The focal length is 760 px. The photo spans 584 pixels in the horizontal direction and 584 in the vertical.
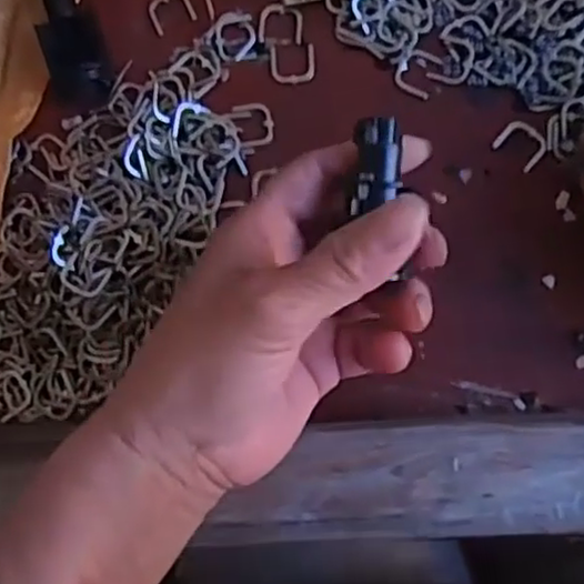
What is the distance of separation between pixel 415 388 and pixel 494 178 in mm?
93

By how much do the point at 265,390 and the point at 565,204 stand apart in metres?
0.167

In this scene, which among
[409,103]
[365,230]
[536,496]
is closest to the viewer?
[365,230]

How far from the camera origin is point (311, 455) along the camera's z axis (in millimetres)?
291

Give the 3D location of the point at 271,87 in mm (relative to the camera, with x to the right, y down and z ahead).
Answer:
(-9, -88, 324)

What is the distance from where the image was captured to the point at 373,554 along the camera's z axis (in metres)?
0.396

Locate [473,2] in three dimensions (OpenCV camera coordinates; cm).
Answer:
(7.6, -12.2, 32.4)

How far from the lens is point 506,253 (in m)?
0.318

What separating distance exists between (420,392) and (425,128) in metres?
0.110

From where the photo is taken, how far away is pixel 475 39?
32.1cm

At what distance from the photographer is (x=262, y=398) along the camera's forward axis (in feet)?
0.721

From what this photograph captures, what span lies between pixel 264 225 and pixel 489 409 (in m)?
0.130

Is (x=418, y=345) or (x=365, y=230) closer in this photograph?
(x=365, y=230)

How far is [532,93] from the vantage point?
0.318m

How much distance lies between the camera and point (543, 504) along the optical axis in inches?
11.45

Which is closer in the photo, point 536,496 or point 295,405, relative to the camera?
point 295,405

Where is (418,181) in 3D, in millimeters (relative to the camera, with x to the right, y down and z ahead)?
(52, -46, 319)

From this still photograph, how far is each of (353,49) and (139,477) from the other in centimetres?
20.3

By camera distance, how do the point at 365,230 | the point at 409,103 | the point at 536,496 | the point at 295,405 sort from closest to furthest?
the point at 365,230 → the point at 295,405 → the point at 536,496 → the point at 409,103

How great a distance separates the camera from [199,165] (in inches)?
12.43

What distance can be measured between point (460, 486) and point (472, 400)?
0.118 ft

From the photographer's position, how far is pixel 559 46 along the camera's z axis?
315 mm

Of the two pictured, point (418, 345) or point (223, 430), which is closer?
point (223, 430)
